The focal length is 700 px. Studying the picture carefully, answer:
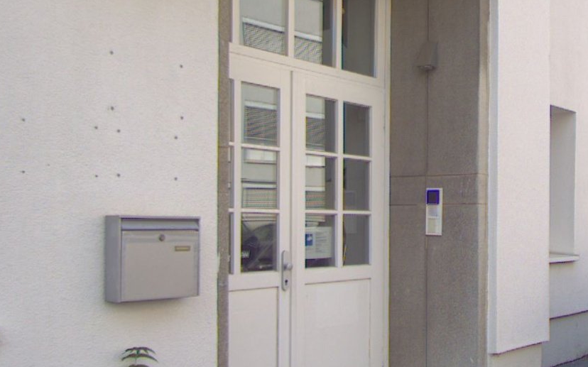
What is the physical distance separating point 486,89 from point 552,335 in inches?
114

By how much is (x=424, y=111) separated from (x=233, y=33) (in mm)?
1555

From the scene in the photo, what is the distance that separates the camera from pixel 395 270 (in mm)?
5268

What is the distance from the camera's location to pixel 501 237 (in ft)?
16.2

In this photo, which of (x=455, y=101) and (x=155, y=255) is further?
(x=455, y=101)

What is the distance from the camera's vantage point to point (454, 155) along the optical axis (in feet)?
16.2

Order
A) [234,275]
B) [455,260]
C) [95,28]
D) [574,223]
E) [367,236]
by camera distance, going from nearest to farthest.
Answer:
1. [95,28]
2. [234,275]
3. [455,260]
4. [367,236]
5. [574,223]

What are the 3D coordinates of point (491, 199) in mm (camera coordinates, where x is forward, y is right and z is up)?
(4858, 1410, -100)

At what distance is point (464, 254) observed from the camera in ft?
15.8

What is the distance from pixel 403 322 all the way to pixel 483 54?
2.00m

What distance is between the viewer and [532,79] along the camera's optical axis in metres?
5.24

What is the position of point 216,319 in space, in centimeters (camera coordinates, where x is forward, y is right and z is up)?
(429, -45, -78)

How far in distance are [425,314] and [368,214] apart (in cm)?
85

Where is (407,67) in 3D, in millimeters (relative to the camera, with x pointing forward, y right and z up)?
(5229, 863, 837)

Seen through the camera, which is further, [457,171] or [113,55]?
[457,171]

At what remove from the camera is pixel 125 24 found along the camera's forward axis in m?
3.01

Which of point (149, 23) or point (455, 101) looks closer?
point (149, 23)

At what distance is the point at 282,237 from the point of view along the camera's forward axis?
4.64m

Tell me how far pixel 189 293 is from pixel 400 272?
241 cm

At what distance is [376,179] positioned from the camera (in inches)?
209

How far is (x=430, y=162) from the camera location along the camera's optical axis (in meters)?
5.09

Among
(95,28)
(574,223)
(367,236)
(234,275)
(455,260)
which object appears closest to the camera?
(95,28)

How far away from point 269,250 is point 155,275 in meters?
1.65
